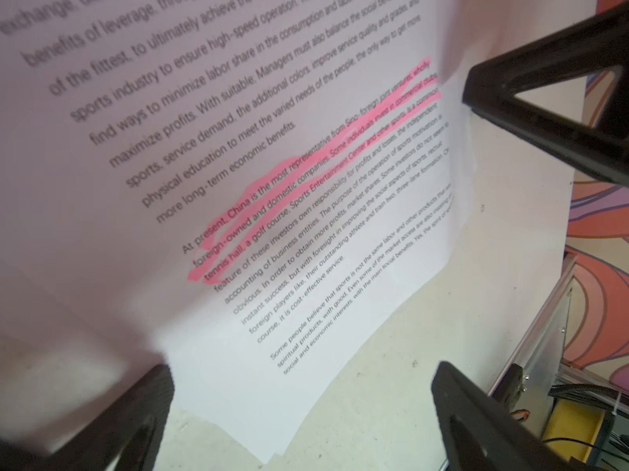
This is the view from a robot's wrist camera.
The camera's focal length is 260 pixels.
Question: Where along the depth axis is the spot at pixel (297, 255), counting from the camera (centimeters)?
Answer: 11.8

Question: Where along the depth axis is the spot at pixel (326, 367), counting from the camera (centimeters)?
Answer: 14.7

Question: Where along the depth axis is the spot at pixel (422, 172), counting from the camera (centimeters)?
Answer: 15.7

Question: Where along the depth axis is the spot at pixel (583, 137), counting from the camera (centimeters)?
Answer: 11.0

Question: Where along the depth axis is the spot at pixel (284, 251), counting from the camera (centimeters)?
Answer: 11.4

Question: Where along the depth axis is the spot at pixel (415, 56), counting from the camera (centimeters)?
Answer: 13.3

